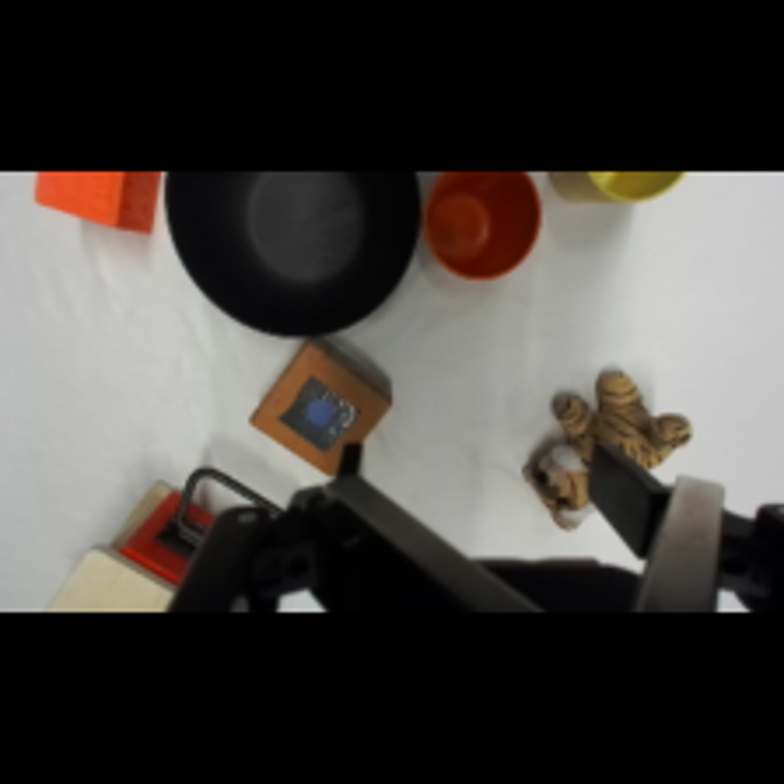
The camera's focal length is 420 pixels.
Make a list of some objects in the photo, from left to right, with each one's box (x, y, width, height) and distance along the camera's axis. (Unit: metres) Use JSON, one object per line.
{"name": "orange block", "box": [35, 172, 126, 62], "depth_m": 0.312}
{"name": "black bowl", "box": [168, 172, 252, 164], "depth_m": 0.359}
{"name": "brown square box", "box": [252, 343, 140, 133], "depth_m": 0.350}
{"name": "orange cup", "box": [427, 172, 115, 108], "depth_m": 0.362}
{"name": "tiger plush toy", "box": [525, 371, 168, 161], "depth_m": 0.382}

